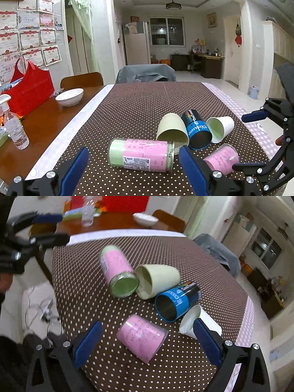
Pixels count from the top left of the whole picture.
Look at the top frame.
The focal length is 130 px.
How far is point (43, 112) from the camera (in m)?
0.611
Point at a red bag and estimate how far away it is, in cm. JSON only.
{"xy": [30, 90], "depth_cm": 65.1}
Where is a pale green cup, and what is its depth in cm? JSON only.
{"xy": [172, 129], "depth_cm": 27.2}
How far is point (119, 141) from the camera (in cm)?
26.9
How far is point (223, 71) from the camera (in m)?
3.126
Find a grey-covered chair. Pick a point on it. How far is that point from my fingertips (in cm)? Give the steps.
Where the fingertips would meet: pixel (132, 147), depth ~ 13.1 cm
Grey-covered chair: pixel (145, 73), depth ~ 106.4 cm
Ahead = object depth - fingertip depth = 106.4 - 13.1 = 93.3 cm
Right of the fingertips ~ 11.3 cm
Down from the fingertips ~ -37.6 cm
Straight-line distance = sqrt(ahead**2 + right**2 + down**2) = sqrt(93.3**2 + 11.3**2 + (-37.6)**2) = 101.2 cm
